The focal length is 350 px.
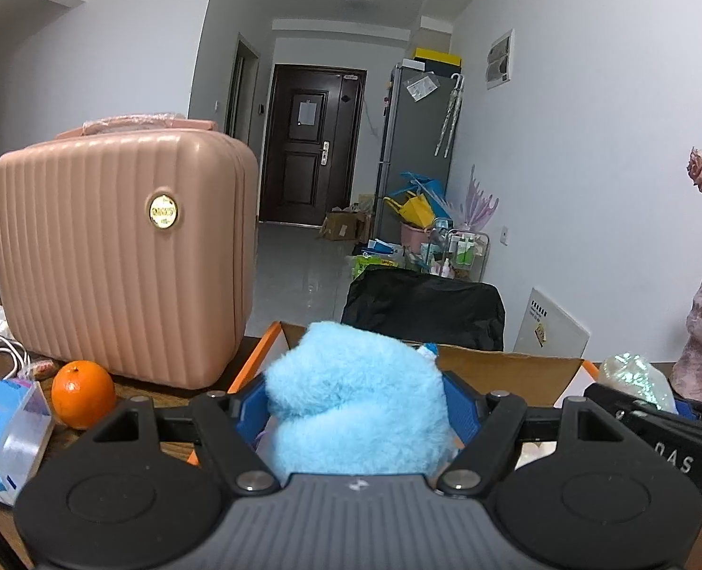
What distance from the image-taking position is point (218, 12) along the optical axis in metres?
1.983

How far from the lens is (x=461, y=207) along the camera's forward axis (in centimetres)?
233.1

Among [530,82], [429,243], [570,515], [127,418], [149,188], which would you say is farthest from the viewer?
[429,243]

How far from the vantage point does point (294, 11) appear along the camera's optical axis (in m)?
3.136

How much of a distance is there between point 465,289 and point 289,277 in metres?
1.972

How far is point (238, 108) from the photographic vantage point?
3309mm

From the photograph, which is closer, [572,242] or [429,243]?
[572,242]

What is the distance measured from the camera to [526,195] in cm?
143.0

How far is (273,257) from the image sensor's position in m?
3.249

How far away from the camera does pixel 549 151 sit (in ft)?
4.031

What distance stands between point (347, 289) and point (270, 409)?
8.506 ft

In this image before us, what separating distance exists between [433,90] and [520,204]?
1.516 metres

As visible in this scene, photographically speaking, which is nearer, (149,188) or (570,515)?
(570,515)

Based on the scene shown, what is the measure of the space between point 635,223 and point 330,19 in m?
4.079

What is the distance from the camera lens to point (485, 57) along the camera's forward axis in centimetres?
191.9

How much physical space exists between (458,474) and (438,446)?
2.34 inches

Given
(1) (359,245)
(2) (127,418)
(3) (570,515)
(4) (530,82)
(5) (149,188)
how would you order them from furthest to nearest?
(1) (359,245) → (4) (530,82) → (5) (149,188) → (2) (127,418) → (3) (570,515)

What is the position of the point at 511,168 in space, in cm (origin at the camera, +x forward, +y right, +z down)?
(159.4, 80.8, -59.7)

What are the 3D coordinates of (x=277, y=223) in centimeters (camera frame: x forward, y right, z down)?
(455.8, -96.7, -81.4)

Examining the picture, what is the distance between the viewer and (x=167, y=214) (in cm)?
23.3

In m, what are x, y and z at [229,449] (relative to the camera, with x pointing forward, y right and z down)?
(0.070, -0.027, 0.037)

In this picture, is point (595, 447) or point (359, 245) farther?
point (359, 245)

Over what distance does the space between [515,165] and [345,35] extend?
3.344 meters
